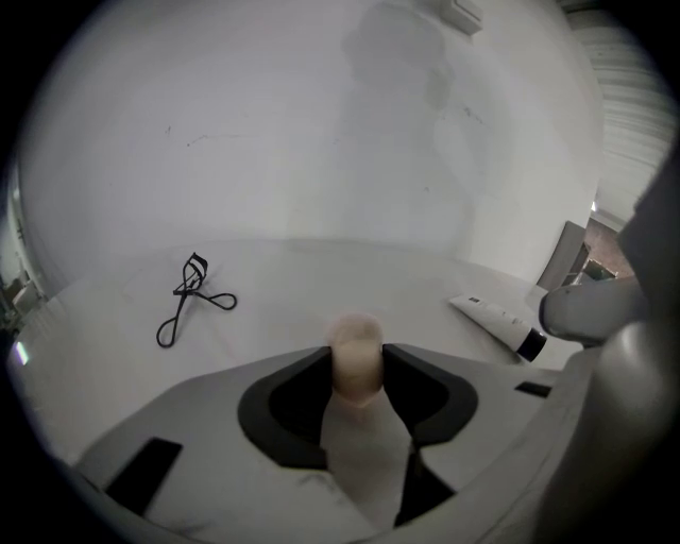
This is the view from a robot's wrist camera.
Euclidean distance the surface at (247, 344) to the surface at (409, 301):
16.2 cm
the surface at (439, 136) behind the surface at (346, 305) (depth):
6.9 cm
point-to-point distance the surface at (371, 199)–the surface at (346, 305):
19.8 cm
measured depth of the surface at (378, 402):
8.6 cm
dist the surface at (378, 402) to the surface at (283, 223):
26.9 cm
